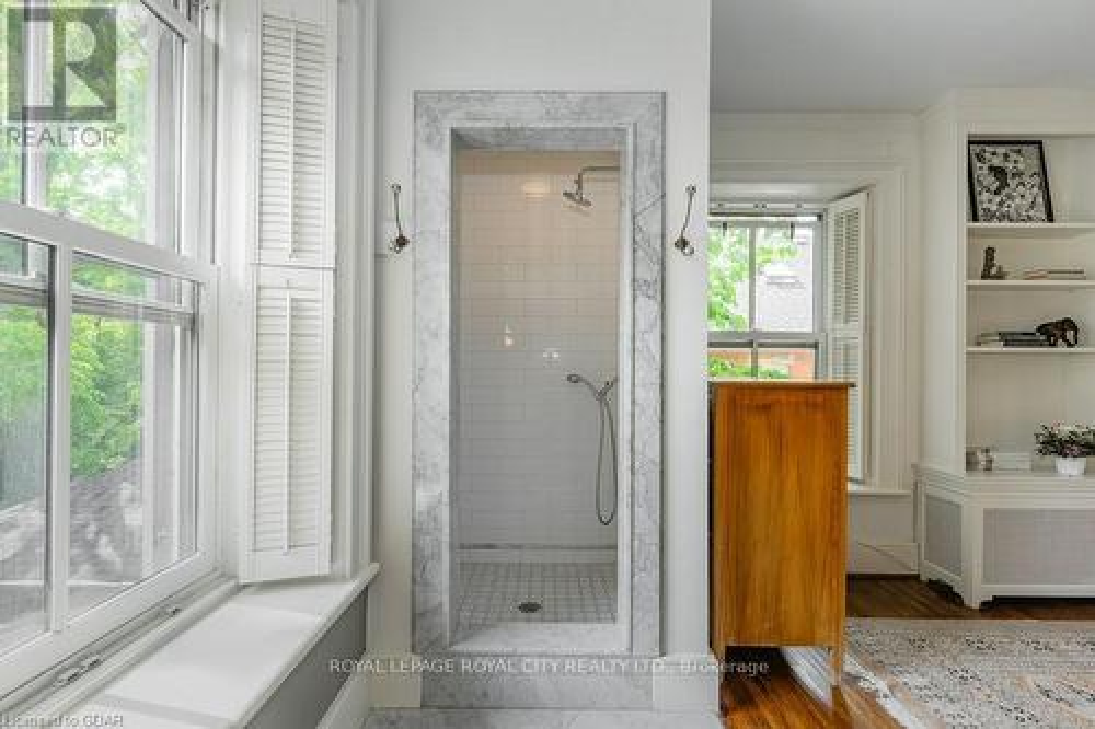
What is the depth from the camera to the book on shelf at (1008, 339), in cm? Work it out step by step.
Edges: (975, 339), (1047, 339)
Physical span parallel to the image plane ≈ 39.2 cm
Apparent span = 1047 − 975 = 72 px
Focal length ≈ 650 px
Distance = focal length × physical span ÷ apparent span = 650 × 39.2 ÷ 72 = 353.9 cm
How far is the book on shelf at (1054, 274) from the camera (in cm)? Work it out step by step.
Edges: (1023, 274), (1085, 274)
Physical span parallel to the image plane ≈ 34.0 cm
Apparent span = 1085 − 1023 = 62 px
Distance = focal length × physical span ÷ apparent span = 650 × 34.0 ÷ 62 = 356.5 cm
